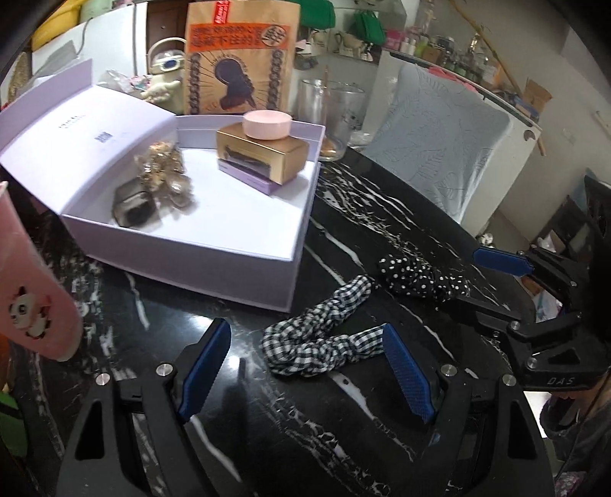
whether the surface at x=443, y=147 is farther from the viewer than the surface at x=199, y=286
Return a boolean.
True
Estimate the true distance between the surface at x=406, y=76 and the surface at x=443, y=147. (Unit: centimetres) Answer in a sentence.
The distance of the surface at x=406, y=76 from the surface at x=443, y=147 is about 29.3 centimeters.
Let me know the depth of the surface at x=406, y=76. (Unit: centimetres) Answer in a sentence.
Measured from the camera, the surface at x=406, y=76 is 57.9 centimeters away.
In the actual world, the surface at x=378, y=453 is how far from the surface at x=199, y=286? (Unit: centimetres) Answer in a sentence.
The distance of the surface at x=378, y=453 from the surface at x=199, y=286 is about 17.4 centimeters.
